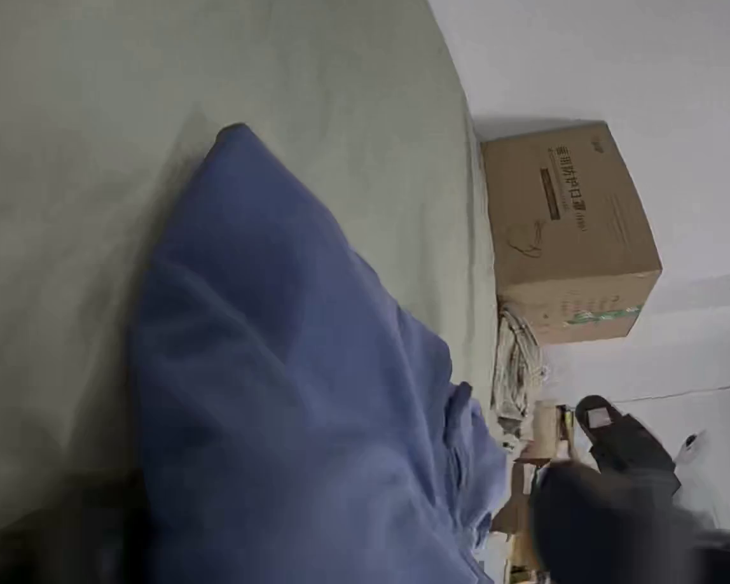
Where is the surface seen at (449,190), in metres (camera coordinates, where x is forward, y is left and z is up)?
(0.450, -0.109, 0.132)

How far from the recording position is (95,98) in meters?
0.064

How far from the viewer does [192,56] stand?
9.3cm

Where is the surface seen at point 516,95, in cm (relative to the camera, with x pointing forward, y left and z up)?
(101.2, -49.4, 64.8)

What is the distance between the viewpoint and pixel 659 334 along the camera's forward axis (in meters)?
2.207

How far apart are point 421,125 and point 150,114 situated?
33.5 cm

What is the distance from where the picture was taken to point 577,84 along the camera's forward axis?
913 millimetres

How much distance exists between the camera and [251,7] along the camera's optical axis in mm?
120

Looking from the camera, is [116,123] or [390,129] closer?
[116,123]

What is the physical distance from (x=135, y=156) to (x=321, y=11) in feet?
0.571

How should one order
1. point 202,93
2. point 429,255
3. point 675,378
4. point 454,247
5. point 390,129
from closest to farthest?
point 202,93 → point 390,129 → point 429,255 → point 454,247 → point 675,378

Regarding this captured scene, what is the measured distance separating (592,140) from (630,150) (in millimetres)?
239

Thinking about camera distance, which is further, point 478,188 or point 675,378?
point 675,378

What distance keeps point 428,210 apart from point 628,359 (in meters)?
3.083

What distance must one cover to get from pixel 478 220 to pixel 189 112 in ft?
2.302

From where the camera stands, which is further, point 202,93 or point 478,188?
point 478,188

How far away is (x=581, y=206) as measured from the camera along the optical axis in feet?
3.099

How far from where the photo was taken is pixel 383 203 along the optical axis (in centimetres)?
22.8

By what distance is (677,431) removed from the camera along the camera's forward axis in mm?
2363

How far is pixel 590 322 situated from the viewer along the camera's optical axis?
109.0 centimetres

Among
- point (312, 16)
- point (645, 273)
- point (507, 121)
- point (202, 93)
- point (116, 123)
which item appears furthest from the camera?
point (507, 121)

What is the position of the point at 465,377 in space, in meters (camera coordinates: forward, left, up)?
(0.406, -0.118, -0.100)

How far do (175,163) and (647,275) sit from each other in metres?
1.073
